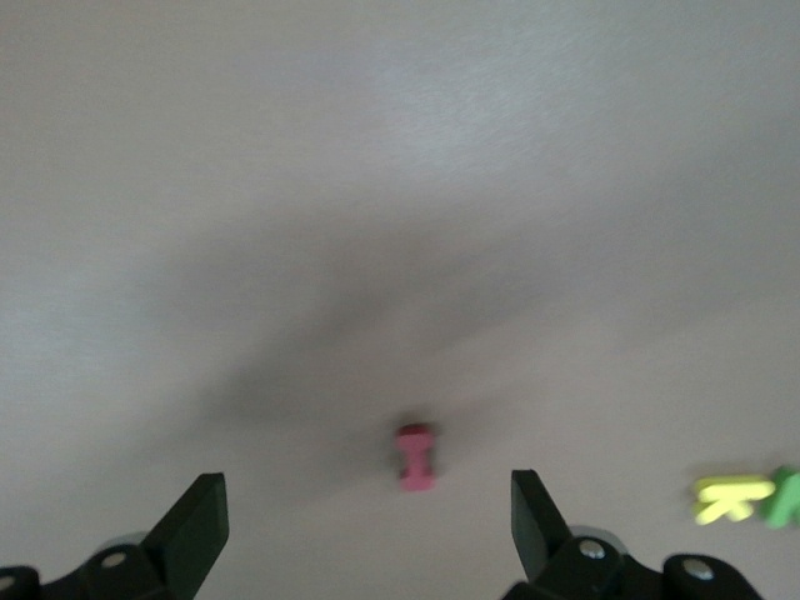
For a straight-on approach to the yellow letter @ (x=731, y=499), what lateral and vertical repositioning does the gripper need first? Right: 178 mm, then down: 49 mm
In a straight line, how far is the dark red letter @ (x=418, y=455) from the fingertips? About 70 mm
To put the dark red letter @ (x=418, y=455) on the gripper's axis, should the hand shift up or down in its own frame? Down
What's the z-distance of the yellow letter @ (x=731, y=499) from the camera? About 242 mm
